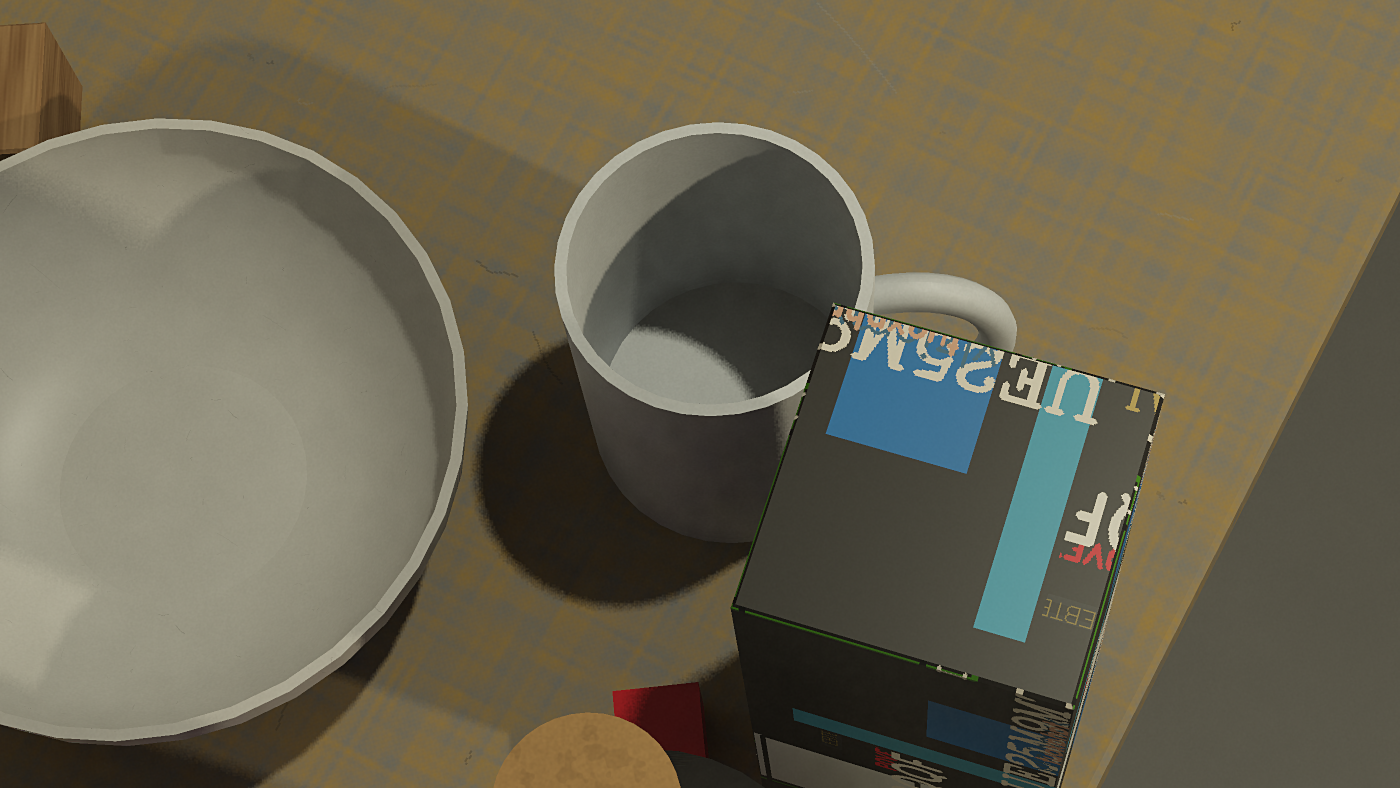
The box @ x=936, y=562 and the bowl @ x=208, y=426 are 29.5 centimetres apart.
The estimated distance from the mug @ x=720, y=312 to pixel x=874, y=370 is 21.8 centimetres.
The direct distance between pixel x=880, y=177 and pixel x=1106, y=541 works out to 26.7 centimetres.
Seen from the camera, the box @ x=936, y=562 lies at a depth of 55.6 centimetres.
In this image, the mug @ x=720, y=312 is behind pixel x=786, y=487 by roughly 22.4 centimetres.
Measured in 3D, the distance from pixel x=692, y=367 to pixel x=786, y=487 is 22.0 centimetres.
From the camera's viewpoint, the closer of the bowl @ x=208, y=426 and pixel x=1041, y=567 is pixel x=1041, y=567.
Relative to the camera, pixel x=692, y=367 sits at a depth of 78.2 centimetres.
